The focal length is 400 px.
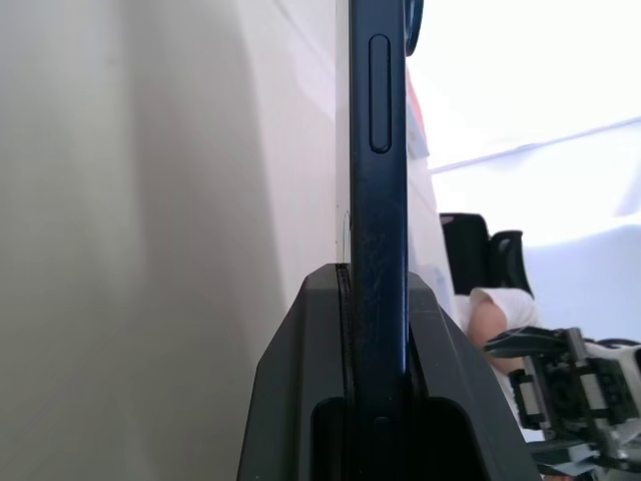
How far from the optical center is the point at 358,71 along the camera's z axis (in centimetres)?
6.6

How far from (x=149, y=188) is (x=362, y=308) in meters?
0.098

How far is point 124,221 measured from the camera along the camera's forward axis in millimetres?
120

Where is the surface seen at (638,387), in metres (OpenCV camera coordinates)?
(0.171, 0.077, 0.209)

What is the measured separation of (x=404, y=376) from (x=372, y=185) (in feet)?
0.100

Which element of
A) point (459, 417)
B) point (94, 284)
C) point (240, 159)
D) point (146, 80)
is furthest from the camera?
point (240, 159)

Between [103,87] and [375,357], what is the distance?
11.8 cm

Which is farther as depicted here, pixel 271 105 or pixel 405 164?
pixel 271 105

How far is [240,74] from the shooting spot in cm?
19.7

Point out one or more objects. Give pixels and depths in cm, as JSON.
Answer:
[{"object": "phone", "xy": [378, 199], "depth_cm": 6.4}]

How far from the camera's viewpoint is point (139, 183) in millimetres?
128

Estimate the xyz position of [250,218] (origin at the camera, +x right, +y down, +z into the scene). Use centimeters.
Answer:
(-3.1, -1.1, 18.1)

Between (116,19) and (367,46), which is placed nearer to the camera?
(367,46)

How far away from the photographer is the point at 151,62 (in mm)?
143

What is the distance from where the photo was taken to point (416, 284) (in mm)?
80

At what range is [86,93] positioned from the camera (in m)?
0.117

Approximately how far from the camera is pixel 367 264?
0.206 ft

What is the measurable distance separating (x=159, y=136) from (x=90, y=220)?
0.045 meters
